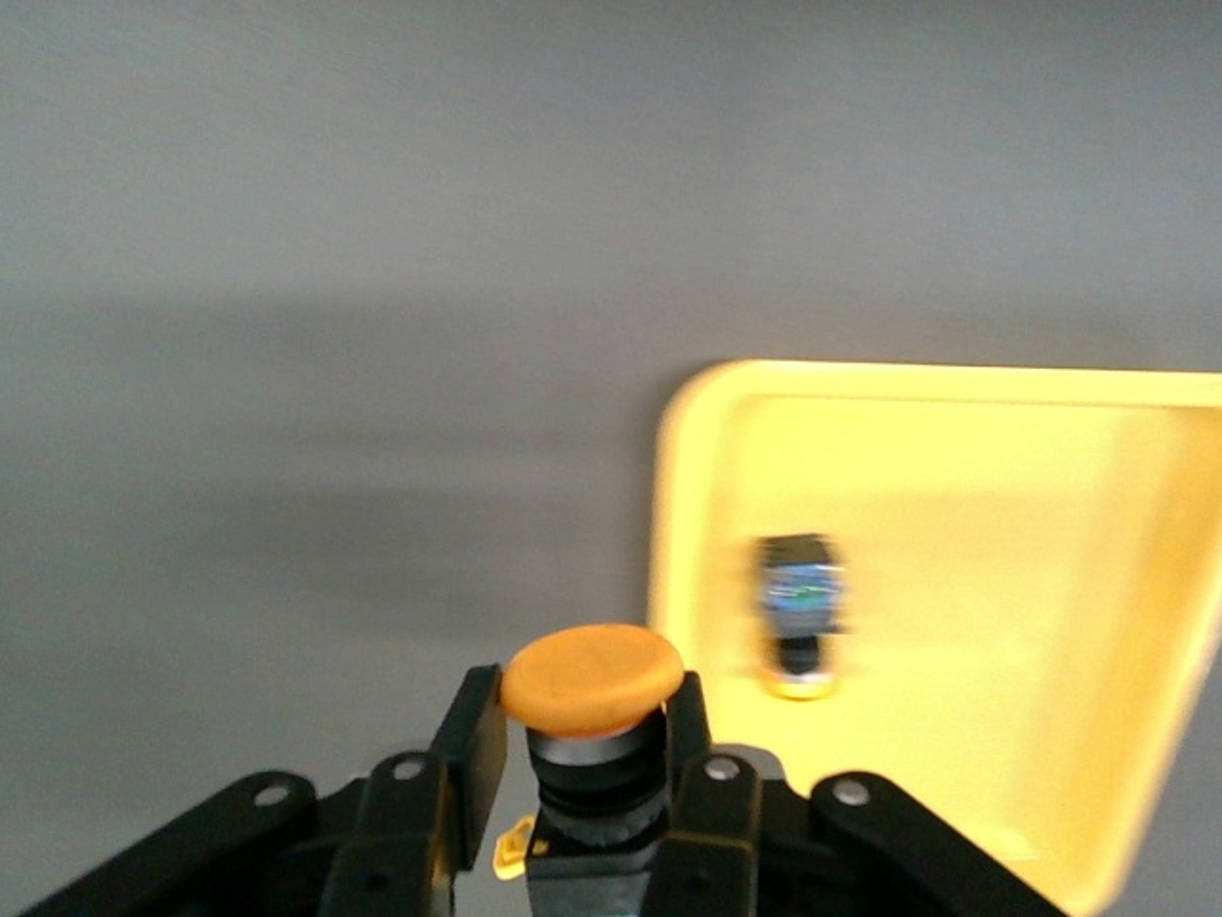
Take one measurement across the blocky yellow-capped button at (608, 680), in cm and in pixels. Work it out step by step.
Real size ≈ 3.5 cm
Edges: (503, 680), (680, 680)
Apparent size = 680 − 503 = 177 px
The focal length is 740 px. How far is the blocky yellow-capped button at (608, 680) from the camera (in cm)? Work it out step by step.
Distance from the camera = focal length × real size ÷ apparent size = 740 × 3.5 ÷ 177 = 14.6 cm
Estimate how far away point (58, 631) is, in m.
0.381
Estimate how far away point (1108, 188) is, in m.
0.304
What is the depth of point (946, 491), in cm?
35.2
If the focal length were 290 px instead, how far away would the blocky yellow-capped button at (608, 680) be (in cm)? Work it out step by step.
Distance from the camera = focal length × real size ÷ apparent size = 290 × 3.5 ÷ 177 = 5.7 cm
